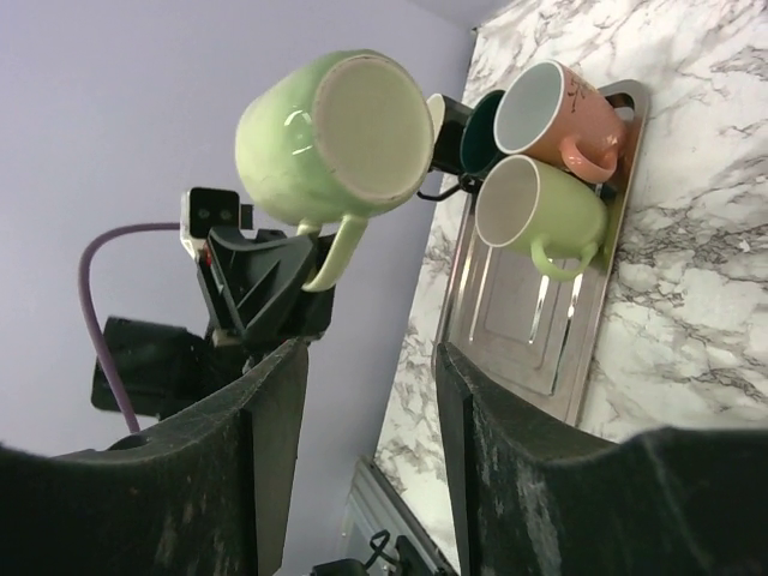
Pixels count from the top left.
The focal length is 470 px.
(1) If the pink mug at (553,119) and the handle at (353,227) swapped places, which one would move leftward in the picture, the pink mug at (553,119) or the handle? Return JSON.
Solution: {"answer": "the pink mug"}
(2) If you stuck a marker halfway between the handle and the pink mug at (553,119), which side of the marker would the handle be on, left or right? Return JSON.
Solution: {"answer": "left"}
